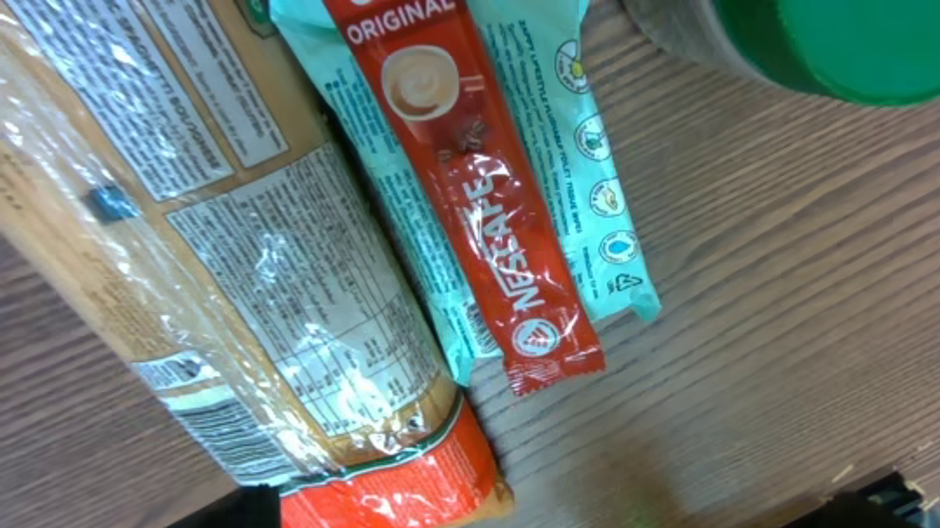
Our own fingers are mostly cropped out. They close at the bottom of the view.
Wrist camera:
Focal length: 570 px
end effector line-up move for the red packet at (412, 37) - left: 31 mm / up: 75 mm
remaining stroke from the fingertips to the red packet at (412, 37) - 65 mm
